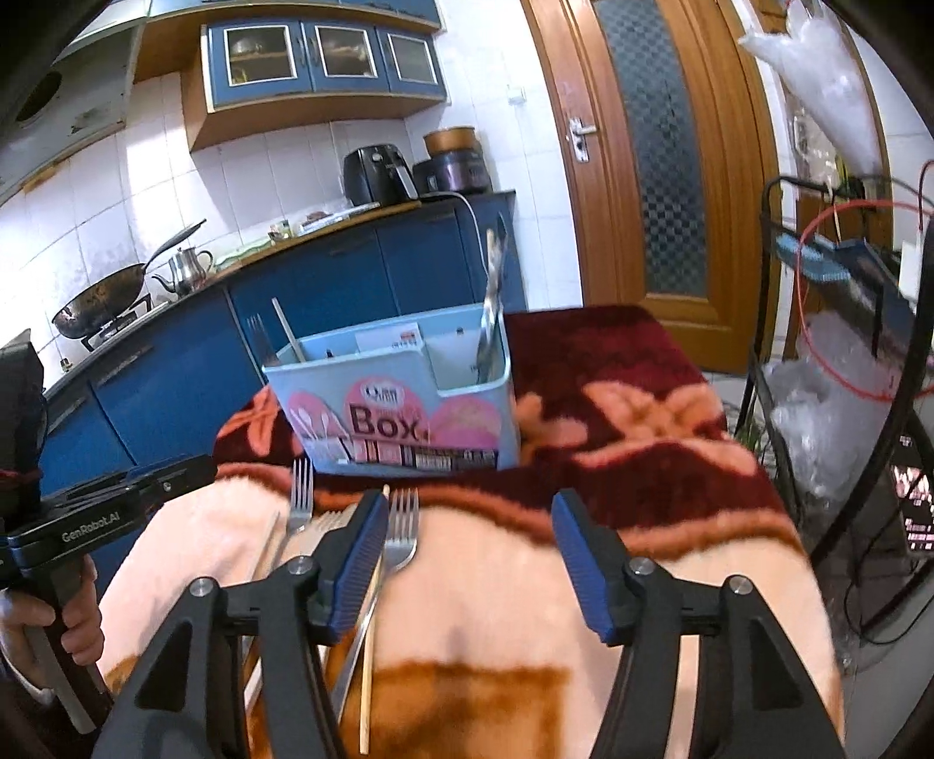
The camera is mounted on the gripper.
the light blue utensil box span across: 13 centimetres.
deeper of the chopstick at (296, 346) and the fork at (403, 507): The chopstick.
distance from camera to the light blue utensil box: 24 centimetres.
